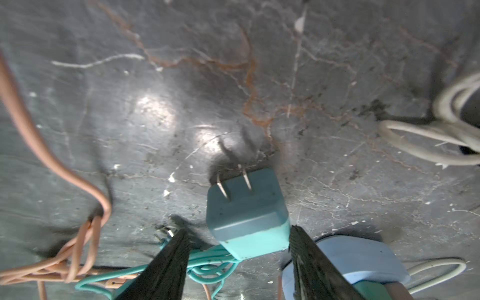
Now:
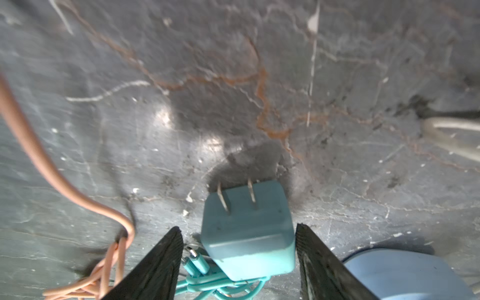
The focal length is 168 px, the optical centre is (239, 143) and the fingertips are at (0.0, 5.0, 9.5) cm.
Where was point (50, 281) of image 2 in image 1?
[5, 264]
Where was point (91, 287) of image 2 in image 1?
[57, 266]
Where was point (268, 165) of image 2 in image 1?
[250, 151]
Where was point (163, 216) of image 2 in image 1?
[142, 195]
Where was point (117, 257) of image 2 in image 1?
[90, 236]
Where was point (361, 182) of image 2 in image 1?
[329, 172]
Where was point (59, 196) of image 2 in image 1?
[29, 167]
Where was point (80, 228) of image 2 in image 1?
[49, 204]
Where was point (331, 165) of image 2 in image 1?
[305, 155]
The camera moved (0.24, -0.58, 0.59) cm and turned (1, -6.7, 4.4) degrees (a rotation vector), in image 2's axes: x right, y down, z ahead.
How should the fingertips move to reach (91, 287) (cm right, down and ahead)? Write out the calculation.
Same point in image 1: (57, 266)
Lens distortion: small, but non-square pixels can throw off triangulation
Depth ≈ 11.1 cm
Right of the camera ≈ -9.8 cm
Down from the camera ≈ 8.9 cm
Offset = (right, down, depth) − fingertips = (-9.8, 8.9, 11.1) − (0.0, 5.0, 9.5) = (-9.8, 3.9, 1.6) cm
Would closing now pinch that exact spot? no
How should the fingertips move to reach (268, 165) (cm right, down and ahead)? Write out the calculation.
Same point in image 1: (250, 151)
Lens distortion: small
With the camera's turn undone = (250, 151) rotated by (-1, 6.7, -4.4) degrees = (271, 152)
Parallax in y = 152 − 165 = -13 px
Pixels from centre = 152 − 143 = 9 px
Depth = (focal length × move down − pixels from centre × move ahead) ÷ parallax = (168 × (-0.58) − 9 × 0.59) ÷ (-13) = (-97.44 − 5.31) ÷ (-13) = -102.75 ÷ (-13) = 7.9 cm
Right of the camera = (x − centre x) × depth ÷ focal length = (268 − 239) × 7.9 ÷ 168 = 1.4 cm
Down from the camera = (y − centre y) × depth ÷ focal length = (165 − 143) × 7.9 ÷ 168 = 1.0 cm
Offset = (right, down, depth) − fingertips = (1.4, 1.0, 7.9) − (0.0, 5.0, 9.5) = (1.4, -4.0, -1.6) cm
Would closing now pinch that exact spot? no
